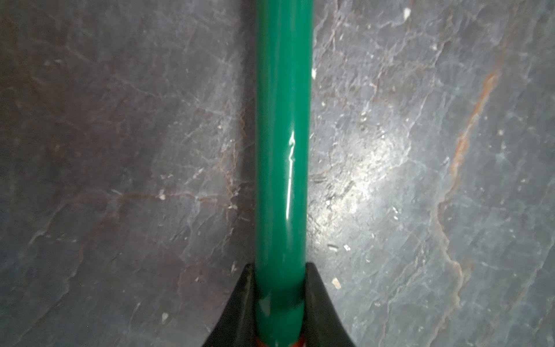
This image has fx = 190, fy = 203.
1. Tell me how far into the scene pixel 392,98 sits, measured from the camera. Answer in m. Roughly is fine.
0.10 meters.
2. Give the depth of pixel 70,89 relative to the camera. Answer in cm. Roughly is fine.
8 centimeters.
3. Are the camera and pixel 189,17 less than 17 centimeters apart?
Yes.
